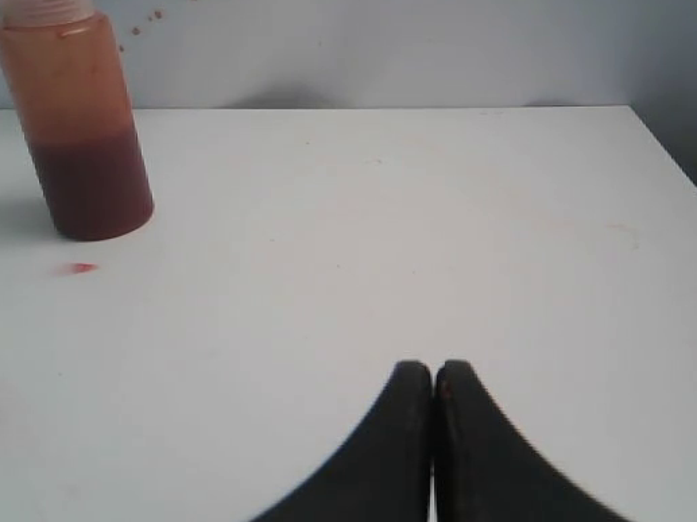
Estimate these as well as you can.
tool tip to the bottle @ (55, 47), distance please It measures 366 mm.
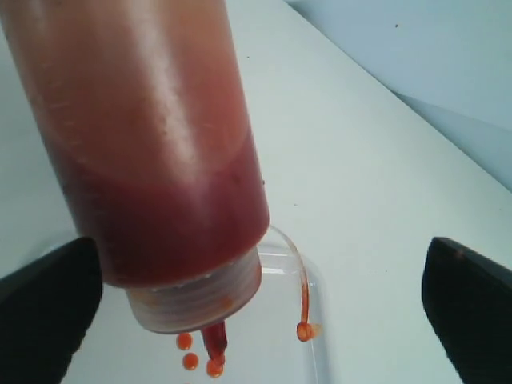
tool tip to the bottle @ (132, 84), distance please It measures 69 mm.
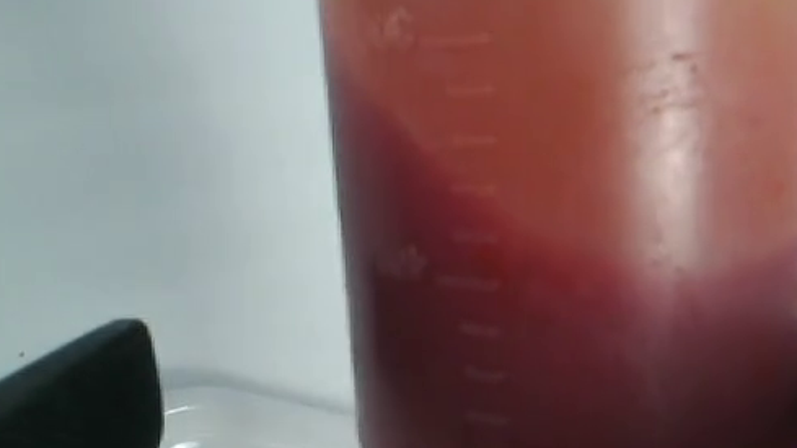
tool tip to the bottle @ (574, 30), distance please It measures 66 mm.
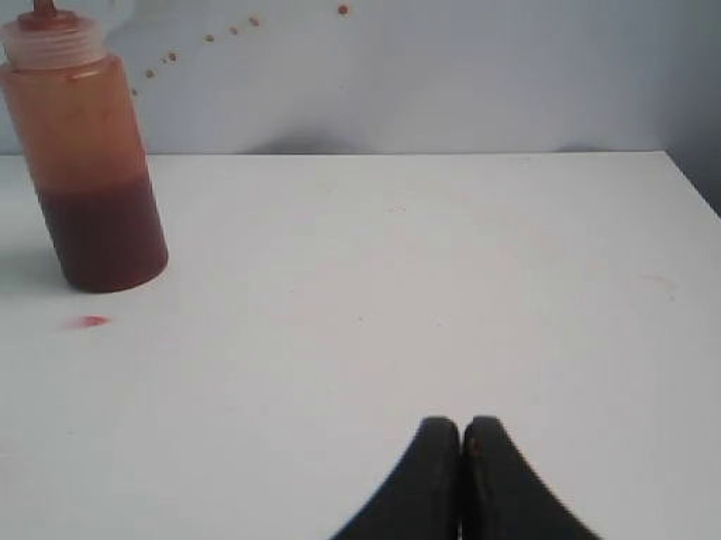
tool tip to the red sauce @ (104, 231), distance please It measures 381 mm.
